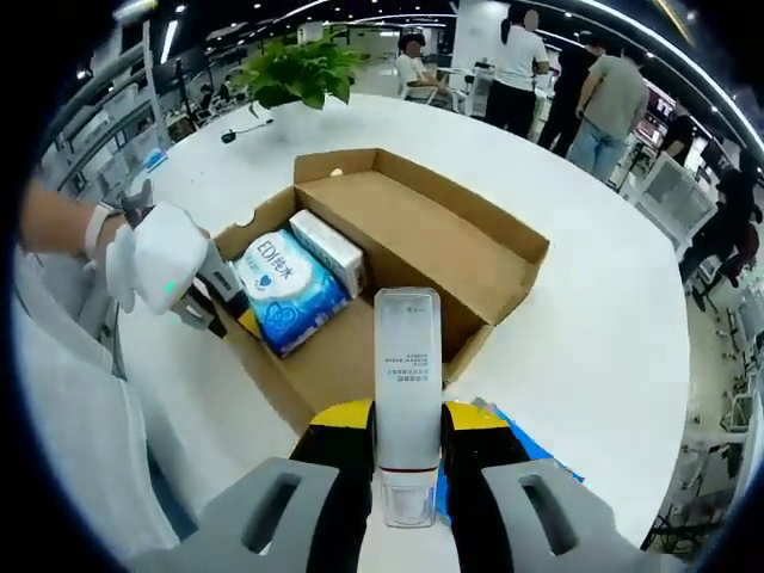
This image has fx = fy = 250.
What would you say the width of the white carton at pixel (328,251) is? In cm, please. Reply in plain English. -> A grasp on the white carton at pixel (328,251) requires a jaw opening of about 4.0cm.
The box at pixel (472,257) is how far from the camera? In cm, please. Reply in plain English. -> The box at pixel (472,257) appears at a camera distance of 25.5cm.
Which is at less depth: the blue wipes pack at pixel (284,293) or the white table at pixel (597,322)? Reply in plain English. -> The blue wipes pack at pixel (284,293) and the white table at pixel (597,322) differ in depth, and the closer of them is the blue wipes pack.
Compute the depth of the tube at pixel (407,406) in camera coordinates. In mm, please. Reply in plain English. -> From where the picture was taken, the tube at pixel (407,406) is about 99mm away.
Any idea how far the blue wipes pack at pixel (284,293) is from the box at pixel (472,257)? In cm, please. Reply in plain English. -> The distance separating the blue wipes pack at pixel (284,293) and the box at pixel (472,257) is roughly 19.6cm.
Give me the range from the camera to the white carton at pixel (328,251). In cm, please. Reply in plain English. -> The white carton at pixel (328,251) has a depth from the camera of 25.9cm.
